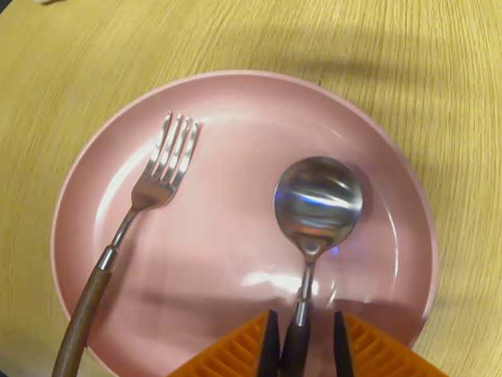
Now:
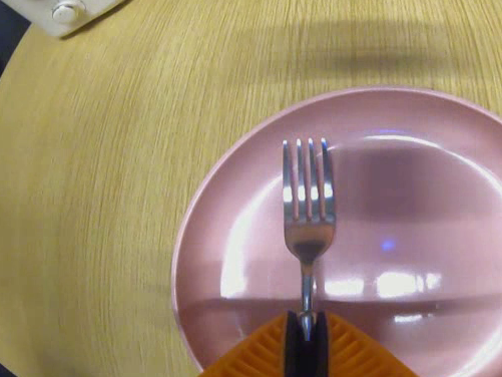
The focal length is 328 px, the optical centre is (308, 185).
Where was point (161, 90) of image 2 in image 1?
[98, 59]
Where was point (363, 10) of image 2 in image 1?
[285, 6]
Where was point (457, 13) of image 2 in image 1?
[375, 16]
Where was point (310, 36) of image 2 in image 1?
[228, 25]
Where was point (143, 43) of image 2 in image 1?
[100, 17]
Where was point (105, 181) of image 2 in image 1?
[37, 132]
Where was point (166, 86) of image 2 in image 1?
[103, 56]
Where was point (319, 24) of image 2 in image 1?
[241, 15]
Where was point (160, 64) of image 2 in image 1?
[105, 37]
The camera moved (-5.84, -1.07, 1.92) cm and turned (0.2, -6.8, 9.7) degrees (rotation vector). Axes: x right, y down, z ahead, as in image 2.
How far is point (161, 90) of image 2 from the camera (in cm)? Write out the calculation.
Match in image 1: (98, 59)
Lens distortion: too large to triangulate
Depth ≈ 21.7 cm
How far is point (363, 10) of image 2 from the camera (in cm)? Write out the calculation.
Match in image 1: (285, 6)
Lens distortion: too large to triangulate
Depth ≈ 20.6 cm
